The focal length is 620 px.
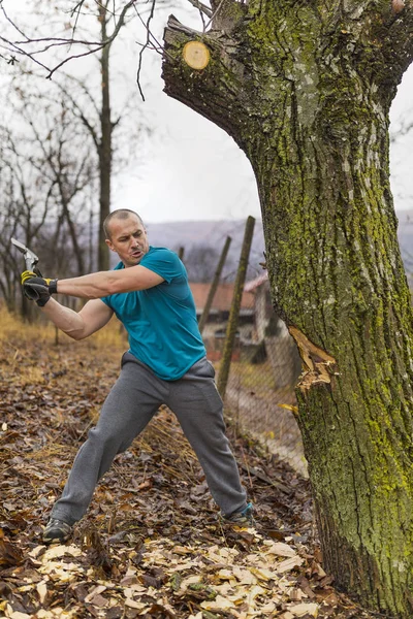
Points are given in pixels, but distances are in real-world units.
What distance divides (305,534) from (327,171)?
2225mm

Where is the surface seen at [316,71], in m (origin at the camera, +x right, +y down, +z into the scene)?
(0.50, -1.09, 2.83)

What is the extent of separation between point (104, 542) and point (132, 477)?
1.33 meters

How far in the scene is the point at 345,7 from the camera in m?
2.82

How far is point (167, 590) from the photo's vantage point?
285 centimetres

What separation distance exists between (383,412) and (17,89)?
685 cm

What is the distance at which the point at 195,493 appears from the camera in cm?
453

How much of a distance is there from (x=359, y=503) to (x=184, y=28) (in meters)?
2.34

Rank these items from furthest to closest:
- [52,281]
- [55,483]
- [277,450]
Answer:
[277,450], [55,483], [52,281]

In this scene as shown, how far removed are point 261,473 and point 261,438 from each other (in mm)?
1420

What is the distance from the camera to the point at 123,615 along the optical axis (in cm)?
261

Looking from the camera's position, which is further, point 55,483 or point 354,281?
point 55,483

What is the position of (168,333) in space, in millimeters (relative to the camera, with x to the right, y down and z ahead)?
(-226, 145, 3705)

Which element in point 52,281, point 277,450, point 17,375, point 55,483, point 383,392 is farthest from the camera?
point 17,375

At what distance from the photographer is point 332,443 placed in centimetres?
283

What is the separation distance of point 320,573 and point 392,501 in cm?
57

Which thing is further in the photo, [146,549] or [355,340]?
[146,549]

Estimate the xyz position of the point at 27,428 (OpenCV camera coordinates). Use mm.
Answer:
(-1517, 1010, 5238)

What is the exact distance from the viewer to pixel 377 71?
2.85 metres

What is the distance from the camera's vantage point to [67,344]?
1329cm

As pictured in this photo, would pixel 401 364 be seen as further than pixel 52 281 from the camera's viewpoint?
No

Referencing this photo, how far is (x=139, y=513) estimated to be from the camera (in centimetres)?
391

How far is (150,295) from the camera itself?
12.1ft
